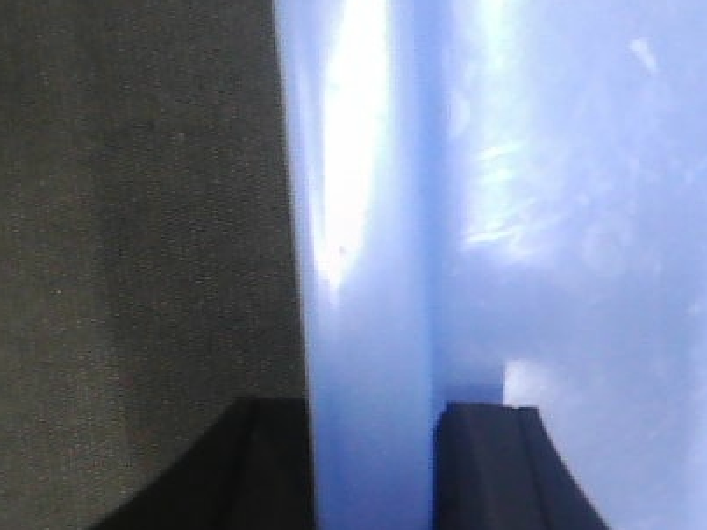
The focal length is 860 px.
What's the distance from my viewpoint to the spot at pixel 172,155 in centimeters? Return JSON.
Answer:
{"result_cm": 24.1}
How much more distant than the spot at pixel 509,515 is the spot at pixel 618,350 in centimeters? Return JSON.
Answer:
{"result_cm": 5.5}
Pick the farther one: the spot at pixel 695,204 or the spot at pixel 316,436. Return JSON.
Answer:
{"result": "spot at pixel 695,204"}
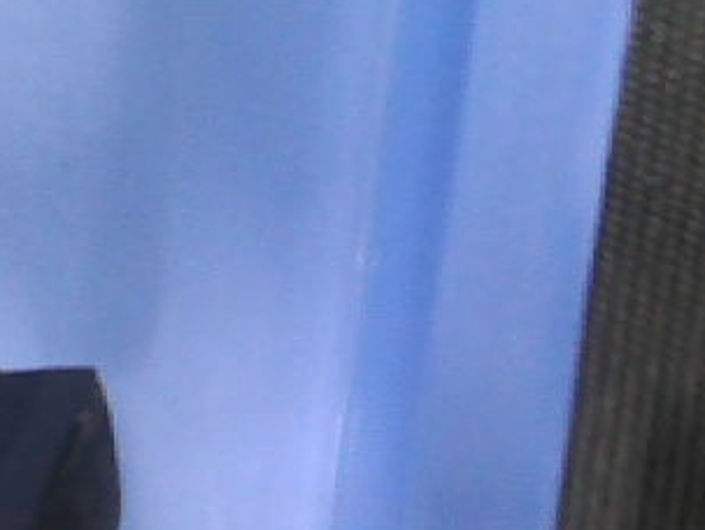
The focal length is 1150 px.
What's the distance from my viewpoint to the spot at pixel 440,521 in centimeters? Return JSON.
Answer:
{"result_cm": 11.8}
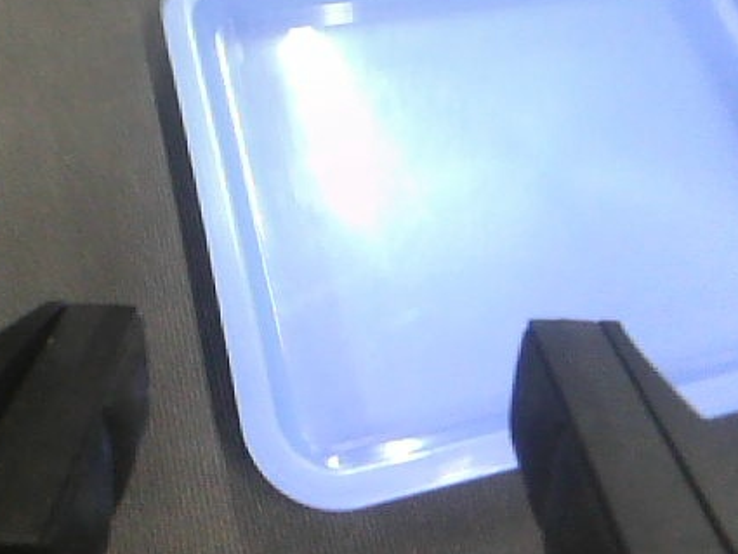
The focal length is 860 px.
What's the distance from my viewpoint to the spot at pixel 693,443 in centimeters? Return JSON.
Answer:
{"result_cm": 9.3}
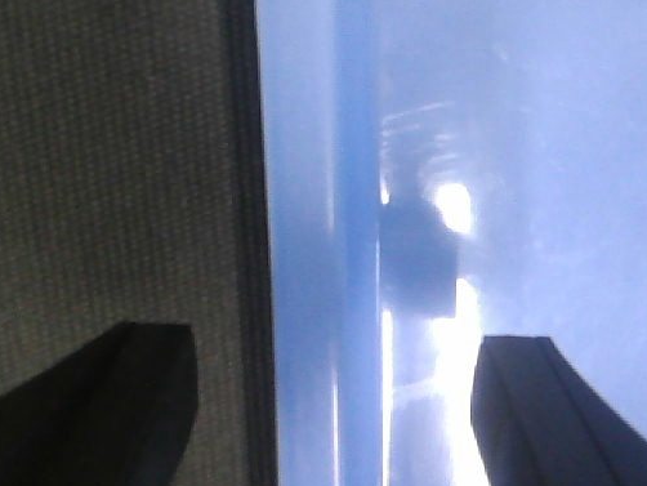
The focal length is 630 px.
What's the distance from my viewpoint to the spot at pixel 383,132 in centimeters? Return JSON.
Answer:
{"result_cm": 16.7}
